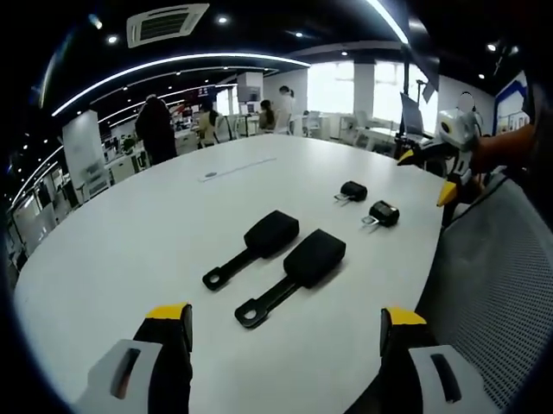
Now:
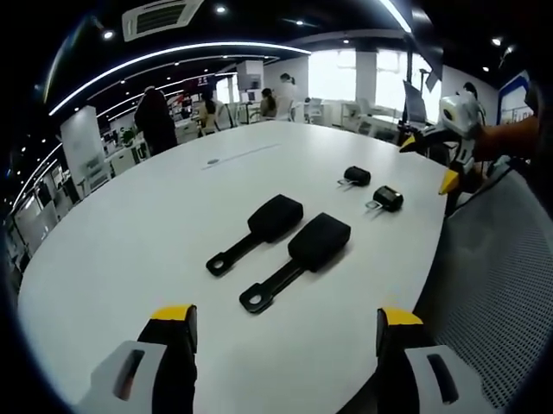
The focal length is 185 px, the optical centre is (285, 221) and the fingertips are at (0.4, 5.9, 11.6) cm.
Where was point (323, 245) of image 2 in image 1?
[318, 262]
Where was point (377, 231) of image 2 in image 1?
[372, 246]
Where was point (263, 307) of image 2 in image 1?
[258, 322]
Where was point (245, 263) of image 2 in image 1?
[241, 279]
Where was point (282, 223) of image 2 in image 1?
[277, 240]
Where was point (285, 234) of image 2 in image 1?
[281, 250]
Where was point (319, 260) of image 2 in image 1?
[313, 276]
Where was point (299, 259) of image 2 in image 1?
[294, 275]
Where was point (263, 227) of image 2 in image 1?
[259, 243]
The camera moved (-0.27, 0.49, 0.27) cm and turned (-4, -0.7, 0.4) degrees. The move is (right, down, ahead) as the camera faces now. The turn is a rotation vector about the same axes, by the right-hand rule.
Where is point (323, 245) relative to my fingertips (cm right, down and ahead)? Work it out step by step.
In image 1: (318, 262)
Lens distortion: small
Corrected for the turn = (318, 262) rotated by (4, 0.7, -0.4) degrees = (320, 248)
Parallax in x = 320 - 323 = -3 px, too small to triangulate
Depth ≈ 20.8 cm
Right of the camera = (x - centre x) × depth / focal length = (323 - 285) × 20.8 / 185 = 4.3 cm
Down from the camera = (y - centre y) × depth / focal length = (245 - 221) × 20.8 / 185 = 2.7 cm
From the fingertips = (right, down, depth) - fingertips = (4.3, 2.7, 20.8) - (0.4, 5.9, 11.6) = (3.9, -3.2, 9.2) cm
Between the fingers? no
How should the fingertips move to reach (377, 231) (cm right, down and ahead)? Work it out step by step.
In image 1: (372, 246)
Lens distortion: small
Corrected for the turn = (372, 246) rotated by (4, 0.7, -0.4) degrees = (374, 232)
Parallax in x = 374 - 377 = -3 px, too small to triangulate
Depth ≈ 26.2 cm
Right of the camera ≈ 14.3 cm
Down from the camera ≈ 1.6 cm
From the fingertips = (right, down, depth) - fingertips = (14.3, 1.6, 26.2) - (0.4, 5.9, 11.6) = (13.9, -4.3, 14.6) cm
Between the fingers? no
